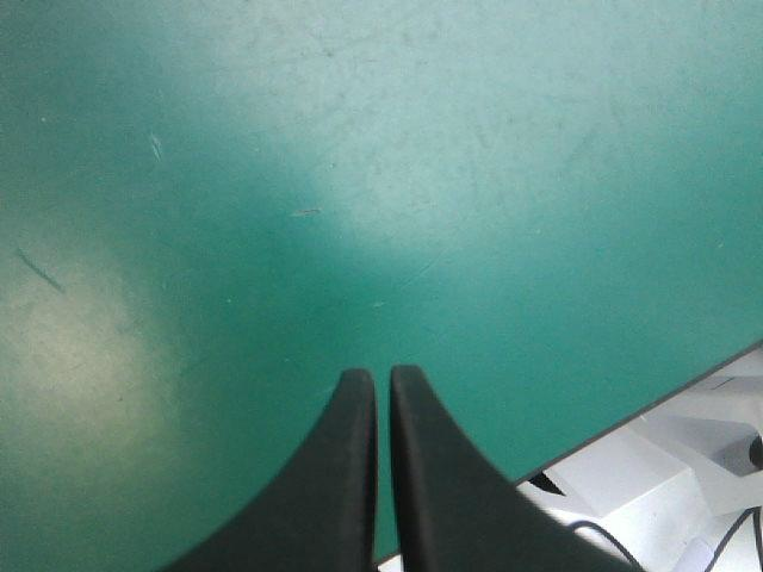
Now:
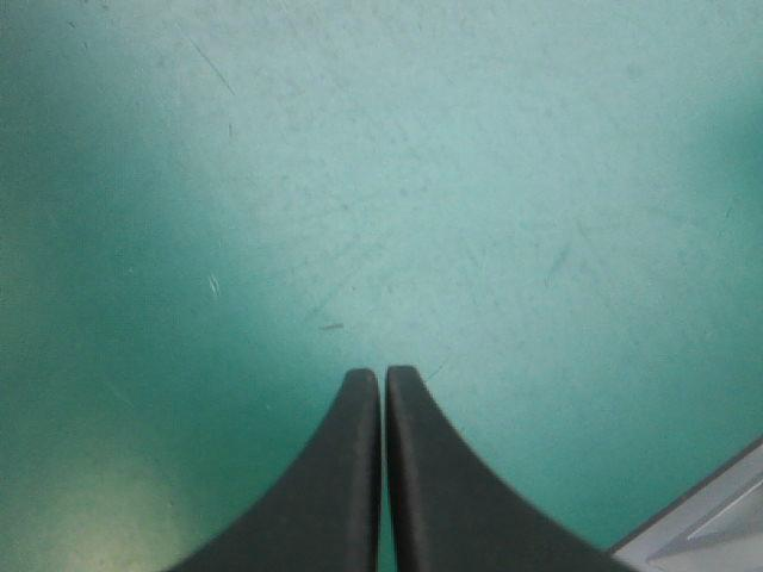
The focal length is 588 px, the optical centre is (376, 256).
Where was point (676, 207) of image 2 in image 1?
[728, 90]
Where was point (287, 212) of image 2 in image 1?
[252, 54]
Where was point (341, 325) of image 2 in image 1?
[317, 211]
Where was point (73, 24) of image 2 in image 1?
out of view
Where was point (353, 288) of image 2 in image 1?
[333, 165]
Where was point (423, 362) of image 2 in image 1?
[409, 260]
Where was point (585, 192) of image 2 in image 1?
[630, 60]
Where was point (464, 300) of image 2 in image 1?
[465, 188]
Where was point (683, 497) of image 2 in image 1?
[656, 402]
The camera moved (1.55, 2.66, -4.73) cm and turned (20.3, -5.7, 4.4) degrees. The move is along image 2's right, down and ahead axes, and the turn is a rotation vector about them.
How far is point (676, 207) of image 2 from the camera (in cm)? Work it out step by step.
Match in image 1: (728, 90)
Lens distortion: small
Without the rotation = (728, 90) rotated by (-20.3, 5.7, -4.4) degrees = (788, 270)
Disparity in x = 788 - 676 = 112 px
Pixels from centre = 788 - 376 = 412 px
Depth = (focal length * move right - pixels from centre * move ahead) / disparity = (588 * 1.55 - 412 * (-4.73)) / 112 = (911.4 - (-1948.76)) / 112 = 2860.16 / 112 = 25.5 cm
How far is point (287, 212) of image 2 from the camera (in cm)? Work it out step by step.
Match in image 1: (252, 54)
Lens distortion: small
Without the rotation = (252, 54) rotated by (-20.3, 5.7, -4.4) degrees = (311, 278)
Disparity in y = 278 - 212 = 66 px
Pixels from centre = 278 - 256 = 22 px
Depth = (focal length * move down - pixels from centre * move ahead) / disparity = (588 * 2.66 - 22 * (-4.73)) / 66 = (1564.08 - (-104.06)) / 66 = 1668.14 / 66 = 25.3 cm
